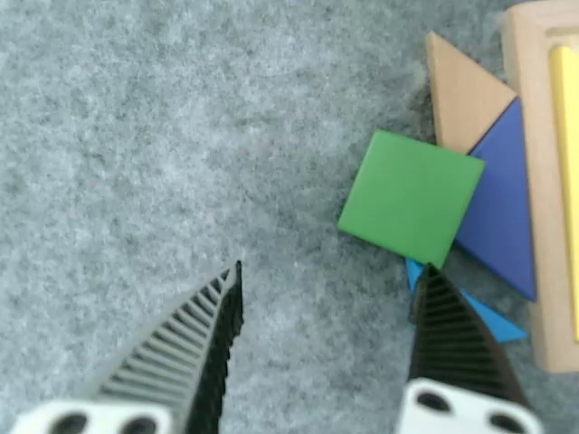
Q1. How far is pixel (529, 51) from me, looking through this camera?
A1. That's 129 mm.

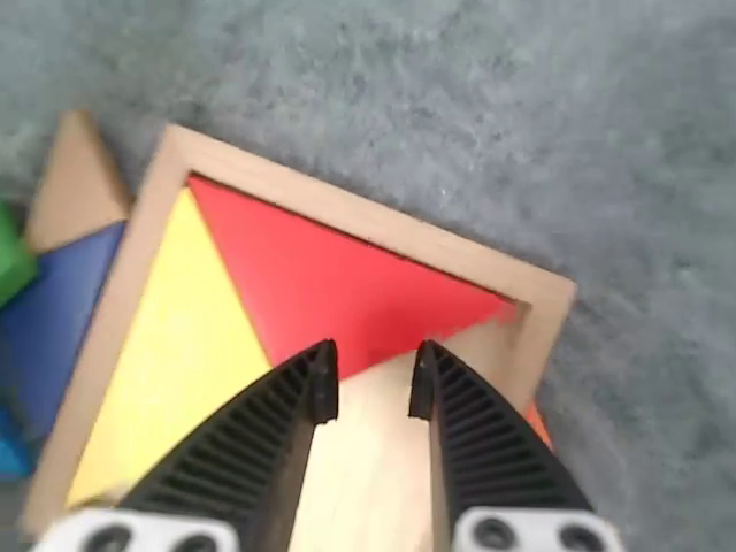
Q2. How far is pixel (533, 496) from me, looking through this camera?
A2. That's 82 mm.

